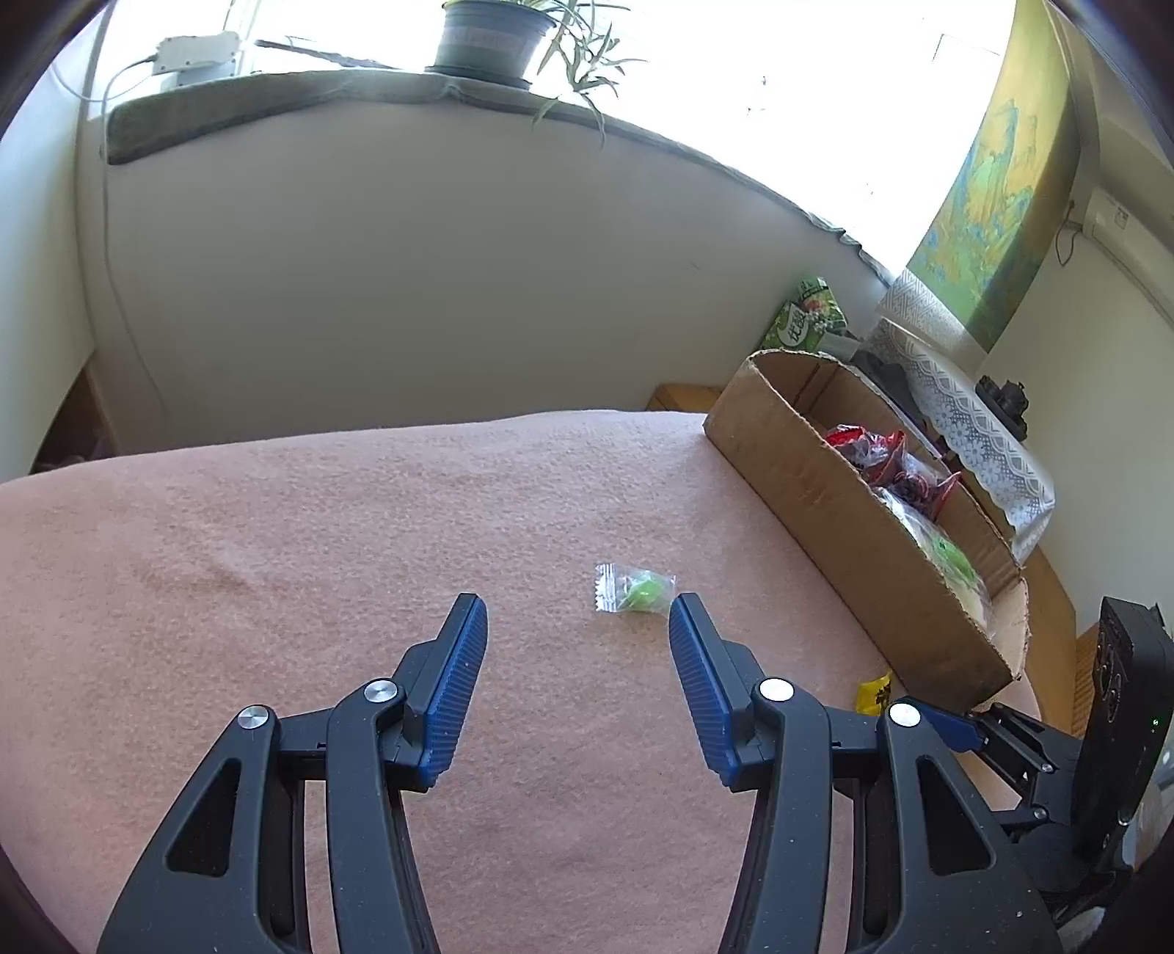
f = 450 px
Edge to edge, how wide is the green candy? Maybe 0.02 metres.
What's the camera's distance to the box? 0.21 metres, roughly.
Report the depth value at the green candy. The depth is 0.18 metres.
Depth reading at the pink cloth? It's roughly 0.15 metres from the lens.
